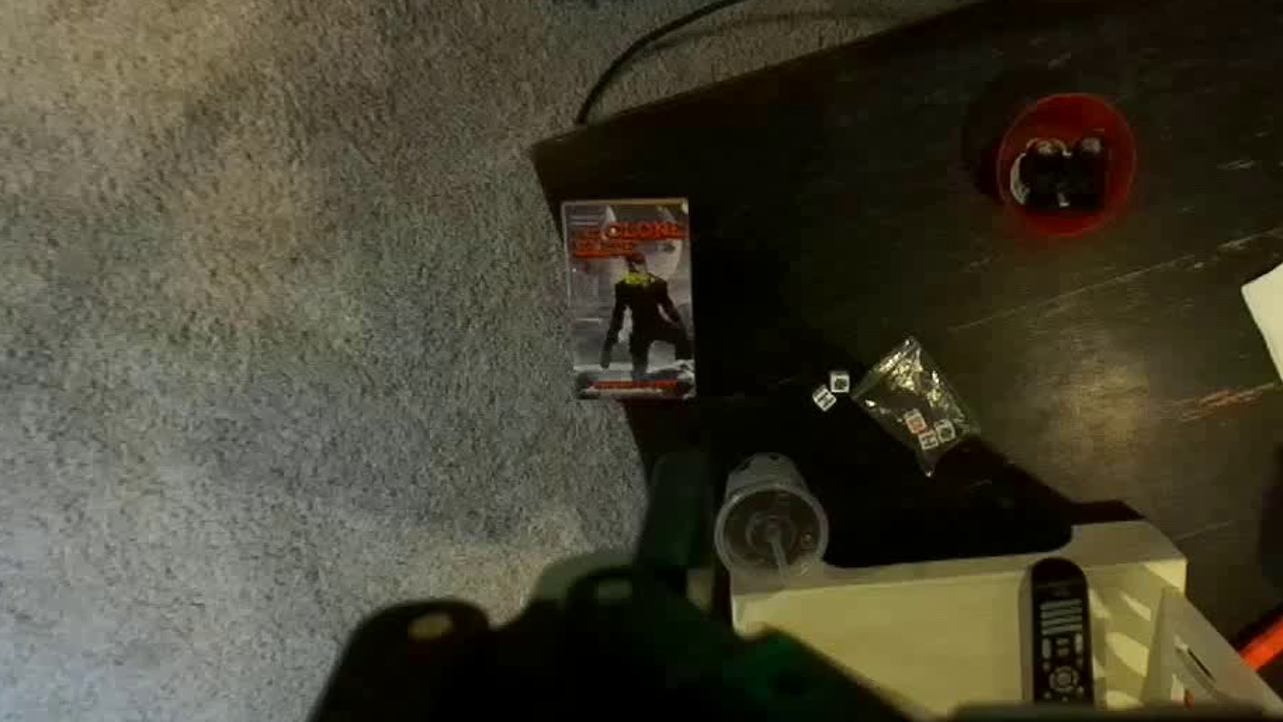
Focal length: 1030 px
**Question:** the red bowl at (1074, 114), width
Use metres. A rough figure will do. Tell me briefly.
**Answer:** A grasp on the red bowl at (1074, 114) requires a jaw opening of about 0.12 metres.

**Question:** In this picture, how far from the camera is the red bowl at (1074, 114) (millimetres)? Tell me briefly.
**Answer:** From the lens, the red bowl at (1074, 114) is about 863 millimetres away.

